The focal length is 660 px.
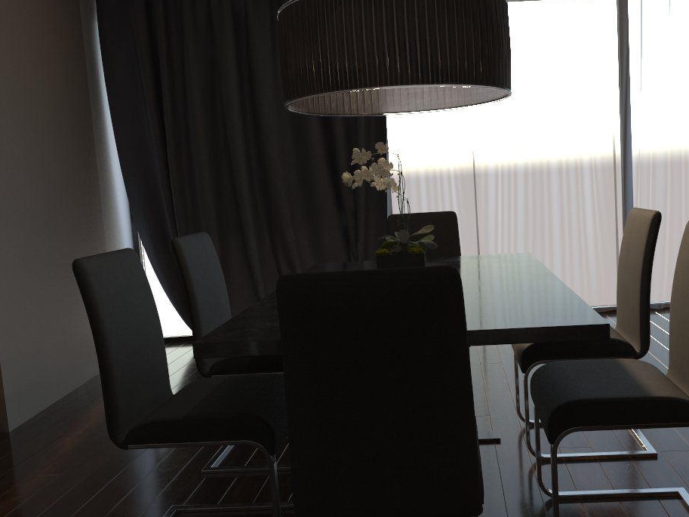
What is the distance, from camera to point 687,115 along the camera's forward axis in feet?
16.0

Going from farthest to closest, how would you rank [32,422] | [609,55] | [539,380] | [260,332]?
[609,55] > [32,422] > [539,380] > [260,332]

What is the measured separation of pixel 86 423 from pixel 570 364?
255cm

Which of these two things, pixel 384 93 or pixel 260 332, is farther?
pixel 384 93

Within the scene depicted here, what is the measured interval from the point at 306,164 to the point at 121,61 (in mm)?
1509

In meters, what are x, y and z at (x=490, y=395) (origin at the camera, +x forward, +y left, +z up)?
(3.41, -0.76, -0.71)

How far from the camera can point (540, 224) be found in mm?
5007

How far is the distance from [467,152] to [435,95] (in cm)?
283

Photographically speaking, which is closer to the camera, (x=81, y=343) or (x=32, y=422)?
(x=32, y=422)

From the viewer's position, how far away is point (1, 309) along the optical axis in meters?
3.55

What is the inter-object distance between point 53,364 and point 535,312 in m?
3.17

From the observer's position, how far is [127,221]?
5.18 m

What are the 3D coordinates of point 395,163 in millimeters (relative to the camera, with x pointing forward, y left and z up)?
(5031, -392, 724)

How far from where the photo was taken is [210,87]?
4.89 m

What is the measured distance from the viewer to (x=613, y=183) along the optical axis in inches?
195

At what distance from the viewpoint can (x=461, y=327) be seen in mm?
1323

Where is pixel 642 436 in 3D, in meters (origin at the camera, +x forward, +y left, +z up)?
(2.67, -1.24, -0.75)

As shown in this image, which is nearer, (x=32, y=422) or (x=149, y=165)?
(x=32, y=422)

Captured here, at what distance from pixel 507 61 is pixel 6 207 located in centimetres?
276

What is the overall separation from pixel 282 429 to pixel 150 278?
355 centimetres

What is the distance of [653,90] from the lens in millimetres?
4896

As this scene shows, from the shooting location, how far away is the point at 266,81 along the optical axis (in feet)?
15.8

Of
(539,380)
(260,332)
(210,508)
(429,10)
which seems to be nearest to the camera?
(260,332)
